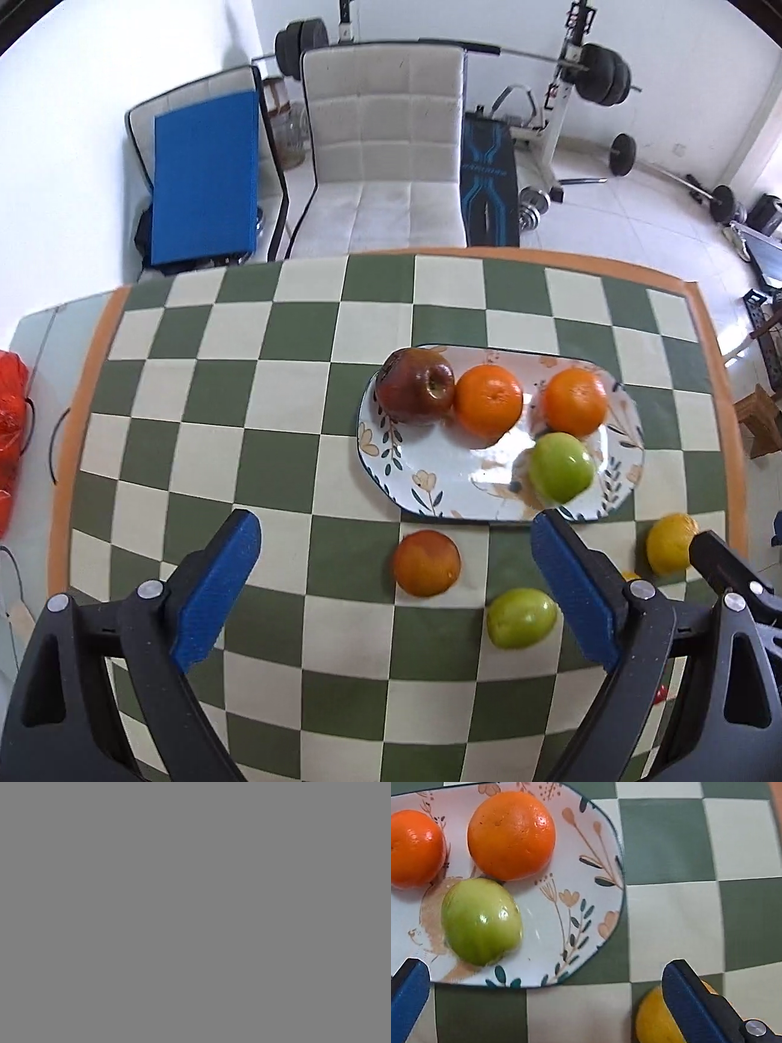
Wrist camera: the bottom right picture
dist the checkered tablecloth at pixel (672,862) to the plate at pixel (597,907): 7.8 cm
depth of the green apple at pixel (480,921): 19.1 cm
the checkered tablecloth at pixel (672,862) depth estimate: 24.0 cm
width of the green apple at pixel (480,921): 5.3 cm
